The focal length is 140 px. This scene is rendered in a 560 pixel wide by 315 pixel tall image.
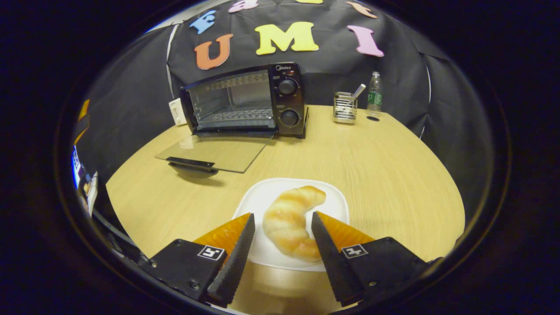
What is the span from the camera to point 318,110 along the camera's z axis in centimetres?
52.9

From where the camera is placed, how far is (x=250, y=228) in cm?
12.0

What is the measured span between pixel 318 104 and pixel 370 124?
372mm

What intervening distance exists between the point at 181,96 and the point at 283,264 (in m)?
0.47

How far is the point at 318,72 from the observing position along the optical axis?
0.58 metres

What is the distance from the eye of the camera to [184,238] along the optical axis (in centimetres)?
12.9

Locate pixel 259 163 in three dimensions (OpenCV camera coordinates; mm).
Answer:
(-42, 6, 263)

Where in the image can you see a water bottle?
(375, 99)

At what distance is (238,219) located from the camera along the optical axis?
0.12 meters

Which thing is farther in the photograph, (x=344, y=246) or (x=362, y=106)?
(x=362, y=106)

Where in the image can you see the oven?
(249, 103)

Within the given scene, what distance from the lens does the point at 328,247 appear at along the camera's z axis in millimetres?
78

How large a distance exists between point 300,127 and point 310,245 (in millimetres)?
267

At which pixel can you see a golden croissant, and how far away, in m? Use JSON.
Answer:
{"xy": [290, 221], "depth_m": 0.126}

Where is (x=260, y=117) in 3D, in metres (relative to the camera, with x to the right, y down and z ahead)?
(-0.052, -0.124, 0.343)

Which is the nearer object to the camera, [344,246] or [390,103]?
[344,246]

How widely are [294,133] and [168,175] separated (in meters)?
0.33

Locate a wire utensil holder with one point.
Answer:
(345, 111)

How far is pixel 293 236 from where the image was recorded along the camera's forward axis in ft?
0.37

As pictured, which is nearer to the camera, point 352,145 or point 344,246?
point 344,246

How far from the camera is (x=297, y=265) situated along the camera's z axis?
0.10m

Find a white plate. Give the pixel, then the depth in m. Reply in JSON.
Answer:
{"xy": [262, 197], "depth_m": 0.190}
